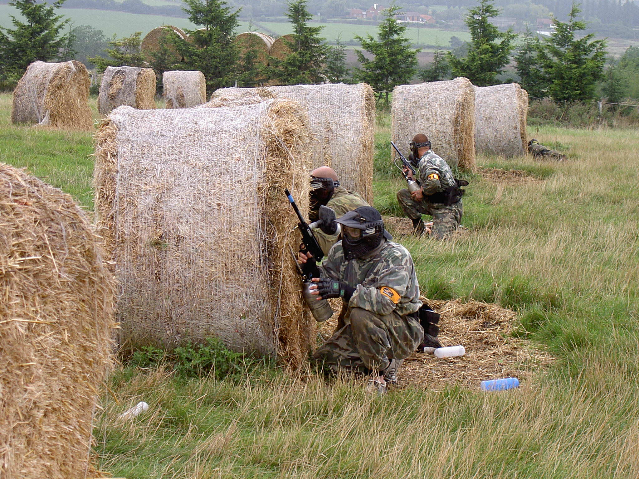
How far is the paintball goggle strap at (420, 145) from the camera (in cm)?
1900.0
